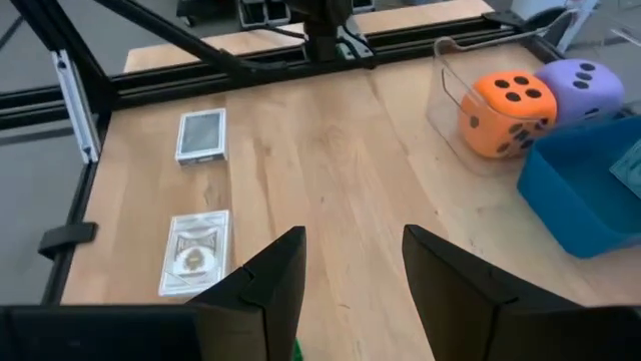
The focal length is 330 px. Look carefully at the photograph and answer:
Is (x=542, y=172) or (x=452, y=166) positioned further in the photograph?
(x=452, y=166)

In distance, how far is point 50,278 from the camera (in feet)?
1.133

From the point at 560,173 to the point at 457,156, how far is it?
0.123m

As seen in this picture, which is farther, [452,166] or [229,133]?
[229,133]

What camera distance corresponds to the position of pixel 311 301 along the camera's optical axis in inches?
12.66

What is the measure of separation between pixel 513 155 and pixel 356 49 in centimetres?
30.3

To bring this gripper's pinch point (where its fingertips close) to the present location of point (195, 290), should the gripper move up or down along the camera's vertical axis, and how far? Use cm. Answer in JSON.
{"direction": "down", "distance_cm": 8.7}

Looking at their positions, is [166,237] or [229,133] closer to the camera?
[166,237]

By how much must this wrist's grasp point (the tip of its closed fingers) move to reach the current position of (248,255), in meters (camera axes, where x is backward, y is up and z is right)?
(-0.245, -0.061, -0.091)

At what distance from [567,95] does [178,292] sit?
481mm

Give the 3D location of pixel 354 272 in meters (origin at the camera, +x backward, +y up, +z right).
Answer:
(-0.338, -0.094, 0.034)

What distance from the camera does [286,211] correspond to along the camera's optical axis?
15.27 inches

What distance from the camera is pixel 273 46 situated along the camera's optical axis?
1.981 feet

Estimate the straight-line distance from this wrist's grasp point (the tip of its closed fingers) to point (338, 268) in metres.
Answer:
0.243

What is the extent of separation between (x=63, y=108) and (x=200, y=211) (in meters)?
0.312

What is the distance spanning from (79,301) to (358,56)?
50.5 centimetres

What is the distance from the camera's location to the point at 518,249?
34.5 cm

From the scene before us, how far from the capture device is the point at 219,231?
35.2 cm

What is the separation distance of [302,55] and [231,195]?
29.3cm

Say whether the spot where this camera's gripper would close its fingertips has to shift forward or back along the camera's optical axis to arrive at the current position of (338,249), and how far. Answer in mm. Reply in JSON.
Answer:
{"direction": "forward", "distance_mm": 246}

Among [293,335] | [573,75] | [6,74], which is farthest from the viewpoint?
[6,74]

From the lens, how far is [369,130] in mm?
465

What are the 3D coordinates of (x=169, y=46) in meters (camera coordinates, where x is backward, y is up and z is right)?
(-0.620, 0.262, -0.294)

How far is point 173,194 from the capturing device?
0.409 m

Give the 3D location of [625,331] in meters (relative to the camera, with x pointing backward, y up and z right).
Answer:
(-0.035, -0.016, 0.033)

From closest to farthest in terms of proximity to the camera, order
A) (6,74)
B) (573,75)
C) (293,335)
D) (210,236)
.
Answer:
(293,335), (210,236), (573,75), (6,74)

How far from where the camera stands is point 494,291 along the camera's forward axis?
6.1 cm
